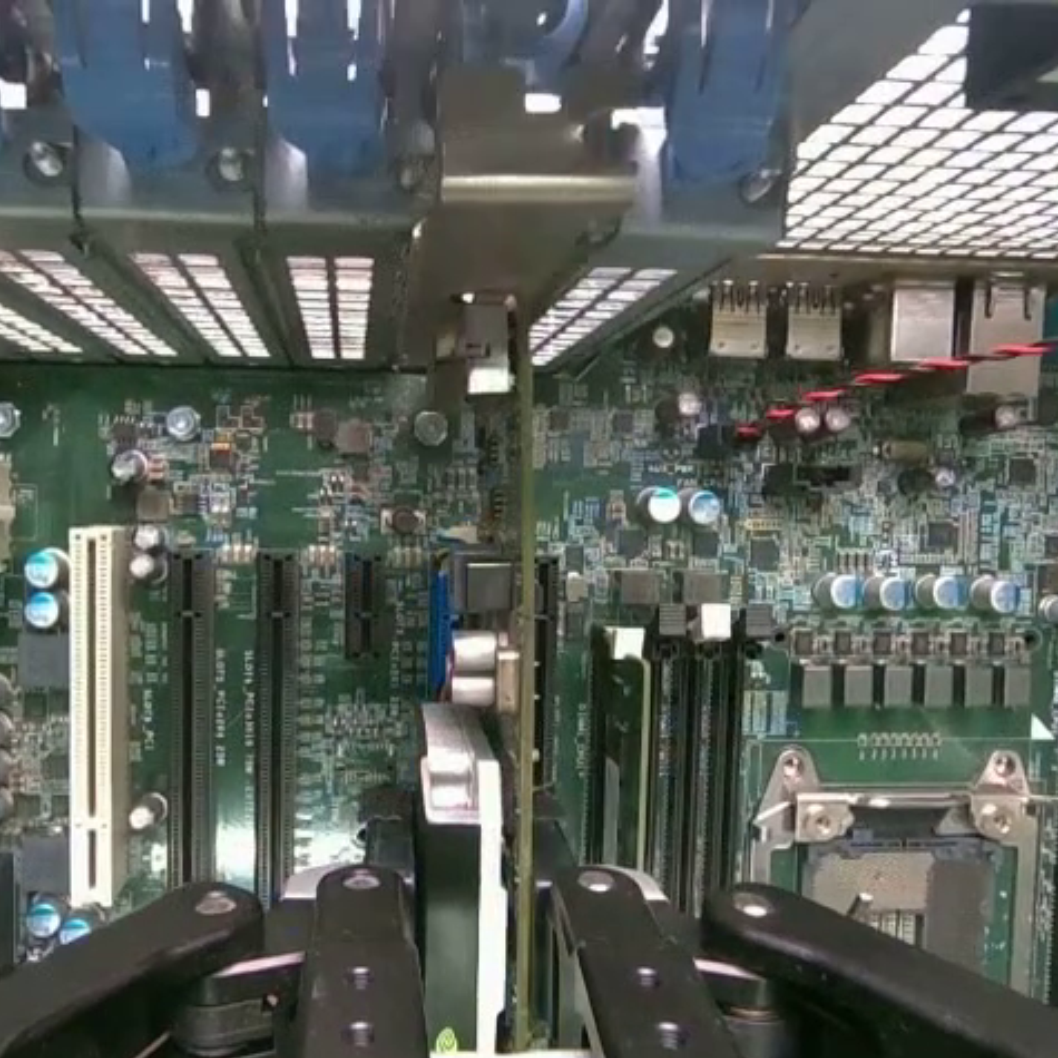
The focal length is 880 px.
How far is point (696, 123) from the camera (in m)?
0.092
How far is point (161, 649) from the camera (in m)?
0.208
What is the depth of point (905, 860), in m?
0.220
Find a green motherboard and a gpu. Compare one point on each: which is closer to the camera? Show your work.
Green motherboard: pixel (255, 482), depth ≈ 20.9 cm
Gpu: pixel (459, 847), depth ≈ 11.9 cm
Depths: 11.9 < 20.9
Closer: gpu
